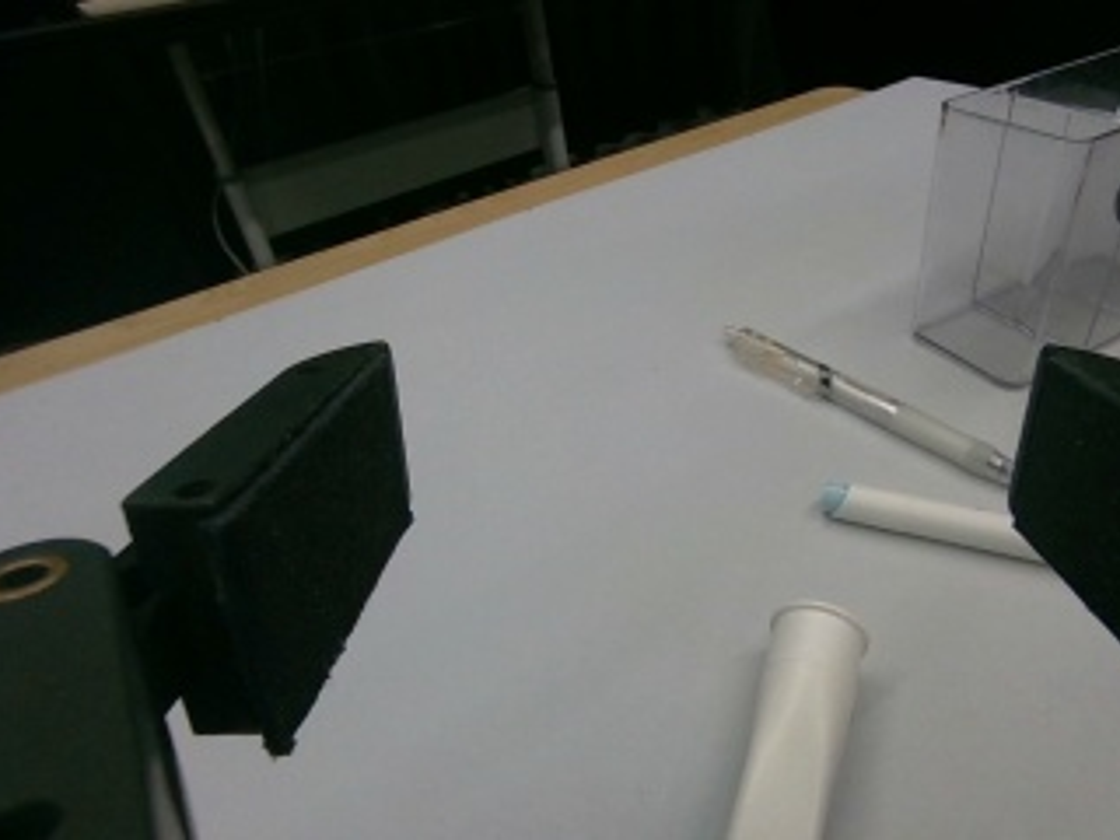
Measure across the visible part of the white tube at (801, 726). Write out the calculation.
Actual size ≈ 2.1 cm
Opposite edges: (759, 717), (844, 735)
Apparent size = √((844 - 759)² + (735 - 717)²) = 87 px
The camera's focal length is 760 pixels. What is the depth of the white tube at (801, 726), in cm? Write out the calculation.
Distance from the camera = focal length × actual size / apparent size = 760 × 2.1 / 87 = 18.3 cm
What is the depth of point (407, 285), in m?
0.44
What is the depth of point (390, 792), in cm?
19.9
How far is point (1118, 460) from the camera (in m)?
0.08
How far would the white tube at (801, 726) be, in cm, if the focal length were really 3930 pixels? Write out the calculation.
Distance from the camera = focal length × actual size / apparent size = 3930 × 2.1 / 87 = 94.9 cm
